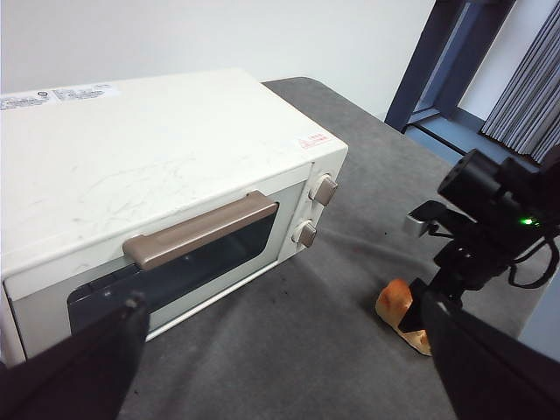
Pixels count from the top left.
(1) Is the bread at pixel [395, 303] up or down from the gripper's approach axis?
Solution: down
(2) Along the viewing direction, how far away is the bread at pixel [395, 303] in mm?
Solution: 522
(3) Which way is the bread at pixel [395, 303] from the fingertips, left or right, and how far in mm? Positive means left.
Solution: -142
